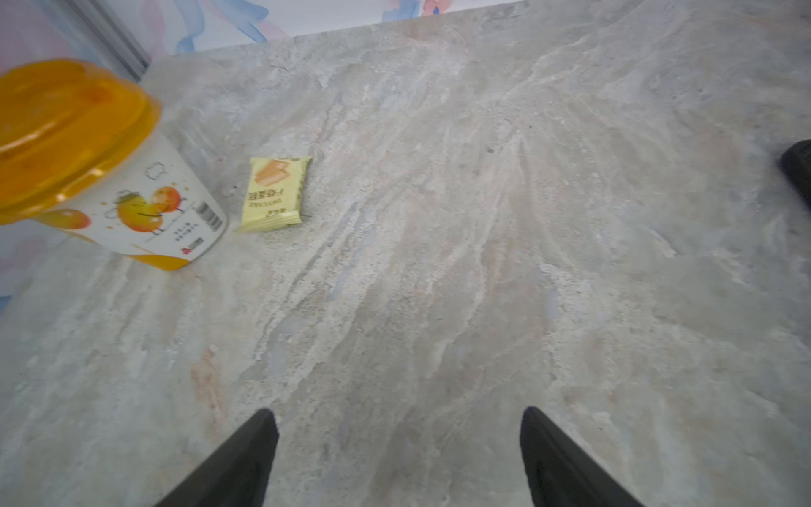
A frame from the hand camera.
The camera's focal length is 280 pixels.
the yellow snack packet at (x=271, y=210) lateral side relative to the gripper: left
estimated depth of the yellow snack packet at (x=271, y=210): 223mm
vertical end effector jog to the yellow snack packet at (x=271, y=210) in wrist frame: 20mm up
